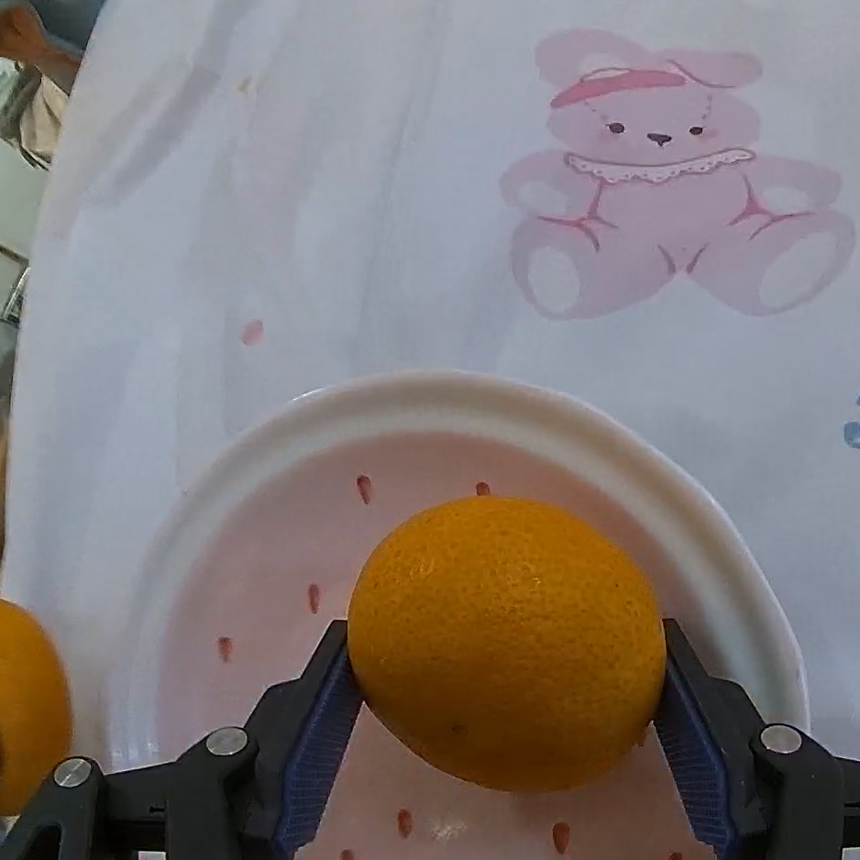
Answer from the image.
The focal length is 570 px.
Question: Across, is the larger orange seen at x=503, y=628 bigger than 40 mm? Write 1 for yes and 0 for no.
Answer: 1

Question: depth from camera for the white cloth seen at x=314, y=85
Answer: 220 mm

